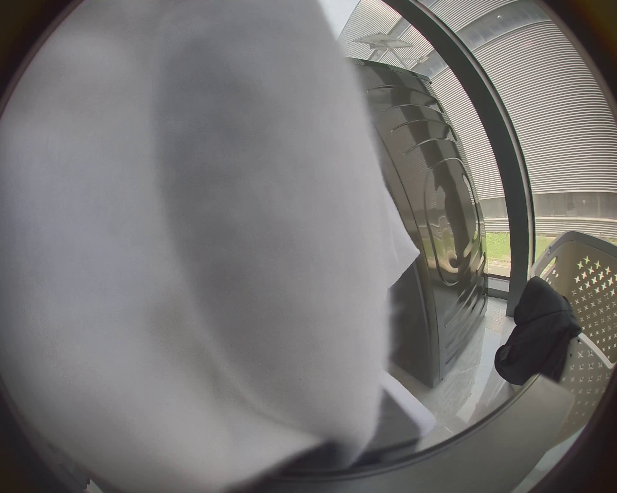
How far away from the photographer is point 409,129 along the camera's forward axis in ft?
0.820

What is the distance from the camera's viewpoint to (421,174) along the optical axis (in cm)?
26.2

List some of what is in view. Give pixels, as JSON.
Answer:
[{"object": "dark garment", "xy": [537, 331]}, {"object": "basket", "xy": [589, 282]}, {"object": "white garment", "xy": [192, 243]}]

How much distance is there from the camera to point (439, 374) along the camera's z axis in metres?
0.326

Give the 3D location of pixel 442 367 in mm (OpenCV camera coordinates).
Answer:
(380, 345, 329)

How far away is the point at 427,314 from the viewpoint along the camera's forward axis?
0.283 m

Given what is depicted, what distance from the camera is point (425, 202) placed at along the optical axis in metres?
0.267

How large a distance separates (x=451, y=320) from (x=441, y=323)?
2.36 inches

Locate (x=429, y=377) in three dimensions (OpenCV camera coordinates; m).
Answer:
(0.330, 0.357, 0.317)

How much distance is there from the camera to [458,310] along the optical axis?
0.333 meters

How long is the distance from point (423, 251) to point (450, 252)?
0.358ft

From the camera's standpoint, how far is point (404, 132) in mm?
246

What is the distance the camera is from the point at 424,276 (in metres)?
0.273
